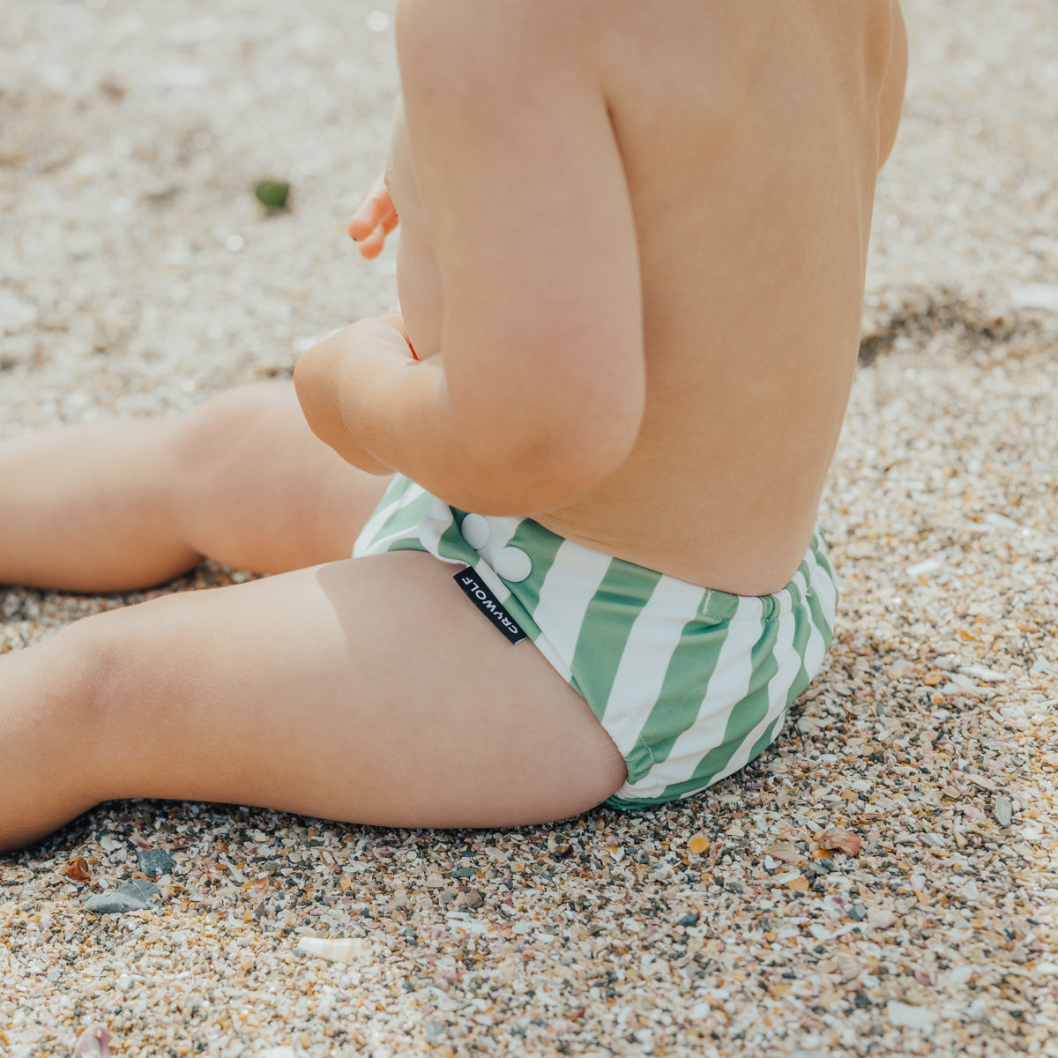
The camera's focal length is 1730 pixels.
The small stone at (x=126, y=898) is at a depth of 59.2 centimeters.
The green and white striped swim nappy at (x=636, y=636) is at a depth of 57.6 centimeters.
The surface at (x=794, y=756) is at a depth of 63.3 centimeters.
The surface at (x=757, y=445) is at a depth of 55.1 centimeters.
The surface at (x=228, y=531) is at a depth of 72.1 centimeters.
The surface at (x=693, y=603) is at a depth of 57.8 centimeters.
